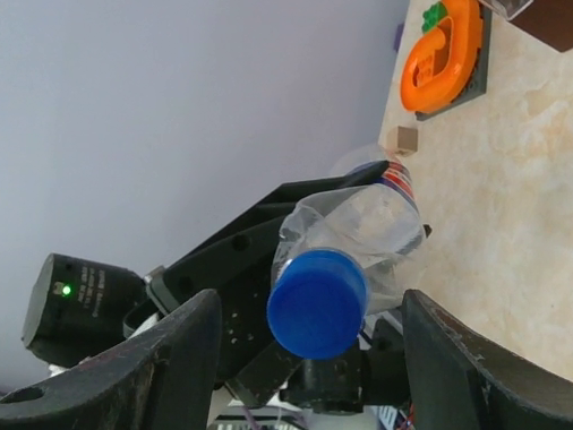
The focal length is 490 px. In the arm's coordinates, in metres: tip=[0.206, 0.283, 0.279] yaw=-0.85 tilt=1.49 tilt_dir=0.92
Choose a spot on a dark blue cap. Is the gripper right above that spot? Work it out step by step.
Dark blue cap: at (317, 304)
Going straight down, the gripper lands at: (312, 294)
Gap right in the picture: about -0.001 m
Gap up in the picture: about -0.003 m
Picture right, in the arm's axes = (cos(yaw), sin(yaw)) = (cos(-0.85), sin(-0.85)) = (0.660, -0.751)
Picture up, in the arm's axes = (-sin(yaw), cos(yaw)) = (0.751, 0.660)
Move = gap right * picture right + gap up * picture up = -0.001 * (0.660, -0.751) + (-0.003) * (0.751, 0.660) = (-0.003, -0.001) m
Goal = tip + move = (0.206, 0.283) + (-0.003, -0.001) = (0.203, 0.282) m
Length of the move = sqrt((-0.003)^2 + (-0.001)^2) = 0.003 m
Lined up (within 0.02 m)? 0.003 < 0.02, so yes
